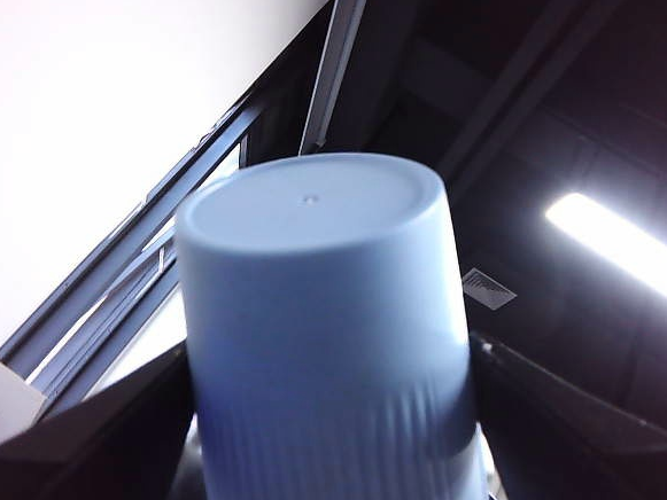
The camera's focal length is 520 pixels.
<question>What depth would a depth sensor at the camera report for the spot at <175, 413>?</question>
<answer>Approx. 11 centimeters</answer>
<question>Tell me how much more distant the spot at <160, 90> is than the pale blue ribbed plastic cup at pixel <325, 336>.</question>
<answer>Approx. 110 centimeters</answer>
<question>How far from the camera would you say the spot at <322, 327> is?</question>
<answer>Approx. 9 centimeters</answer>
